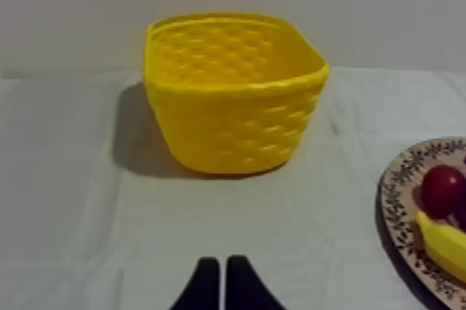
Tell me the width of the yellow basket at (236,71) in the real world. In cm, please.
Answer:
Looks like 16.8 cm.
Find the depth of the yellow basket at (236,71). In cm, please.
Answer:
Roughly 59.3 cm.
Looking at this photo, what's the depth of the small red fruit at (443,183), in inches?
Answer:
Somewhere near 15.2 in.
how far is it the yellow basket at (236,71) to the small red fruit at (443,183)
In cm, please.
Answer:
Best guess: 33.0 cm.
